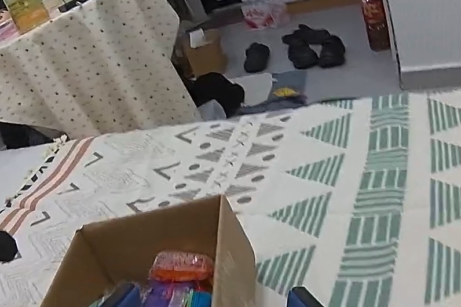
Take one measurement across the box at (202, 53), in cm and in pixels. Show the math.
True span ≈ 18.7 cm
Edges: (187, 58), (222, 48)
Span in the image = √((222 − 187)² + (58 − 48)²) = 36 px
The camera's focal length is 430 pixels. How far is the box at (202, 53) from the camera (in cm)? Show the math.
Distance = focal length × true span ÷ span in the image = 430 × 18.7 ÷ 36 = 223.4 cm
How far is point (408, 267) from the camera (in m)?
0.35
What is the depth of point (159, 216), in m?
0.39
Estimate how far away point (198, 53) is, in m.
2.12
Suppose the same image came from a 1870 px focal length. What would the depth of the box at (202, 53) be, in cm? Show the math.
Distance = focal length × true span ÷ span in the image = 1870 × 18.7 ÷ 36 = 971.4 cm
